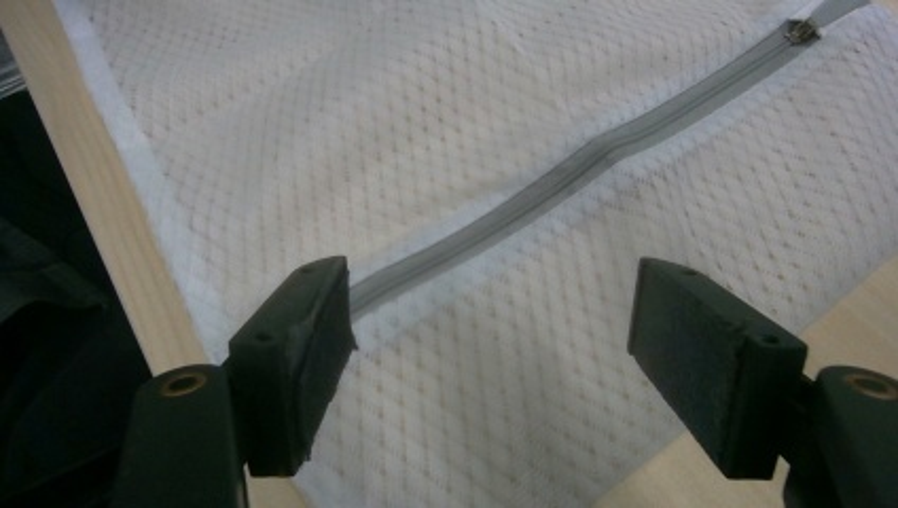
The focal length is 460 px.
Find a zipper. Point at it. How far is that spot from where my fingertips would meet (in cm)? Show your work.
Where the fingertips would meet: pixel (484, 280), depth ≈ 11.2 cm
Zipper: pixel (632, 138), depth ≈ 16.6 cm
Ahead = object depth - fingertip depth = 16.6 - 11.2 = 5.4 cm
Right of the fingertips ≈ 5.8 cm
Down from the fingertips ≈ -4.8 cm
Distance = sqrt(ahead^2 + right^2 + down^2) = sqrt(5.4^2 + 5.8^2 + (-4.8)^2) = 9.3 cm
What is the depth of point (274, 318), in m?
0.072
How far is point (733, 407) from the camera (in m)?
0.067
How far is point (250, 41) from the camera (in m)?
0.201
